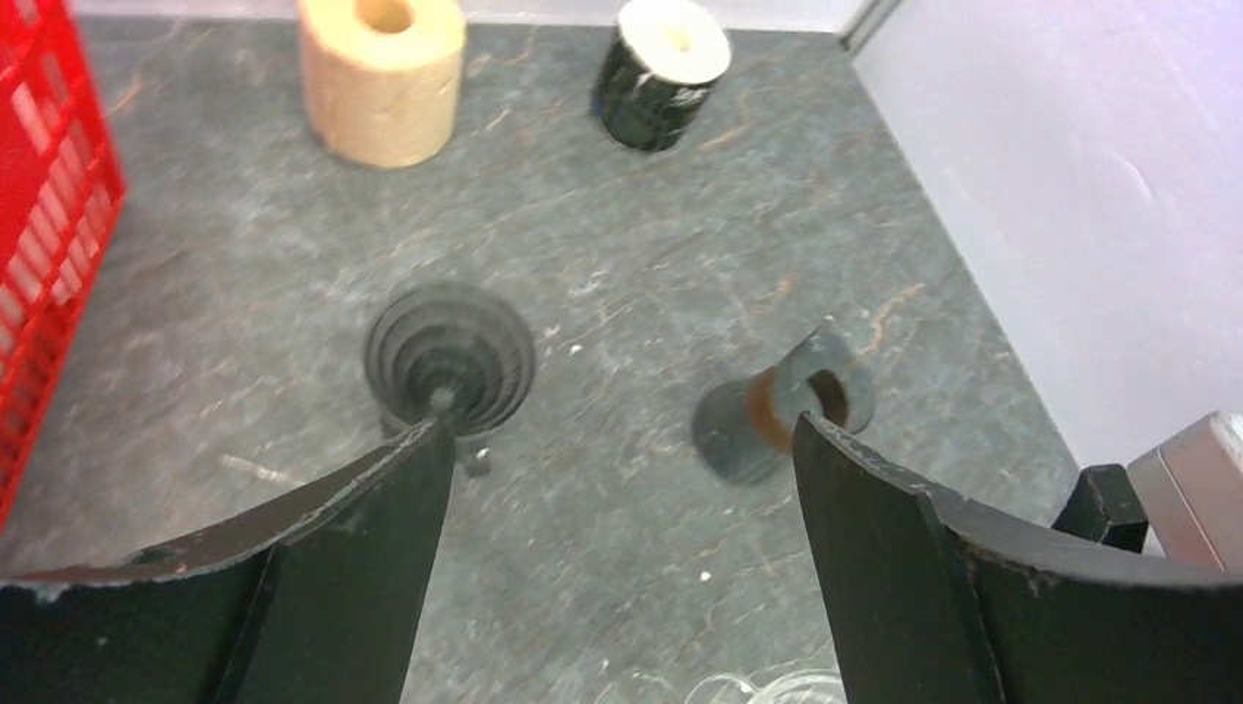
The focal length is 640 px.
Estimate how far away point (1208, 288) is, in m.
0.59
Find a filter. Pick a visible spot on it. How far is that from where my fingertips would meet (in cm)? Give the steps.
Where the fingertips would meet: pixel (624, 432), depth ≈ 14.9 cm
Filter: pixel (666, 62), depth ≈ 53.6 cm
Ahead = object depth − fingertip depth = 53.6 − 14.9 = 38.7 cm
Right of the fingertips ≈ 3.1 cm
Down from the fingertips ≈ -26.6 cm
Straight-line distance = √(ahead² + right² + down²) = √(38.7² + 3.1² + (-26.6)²) = 47.1 cm
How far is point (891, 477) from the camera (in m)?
0.10
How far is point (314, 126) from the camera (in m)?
0.50
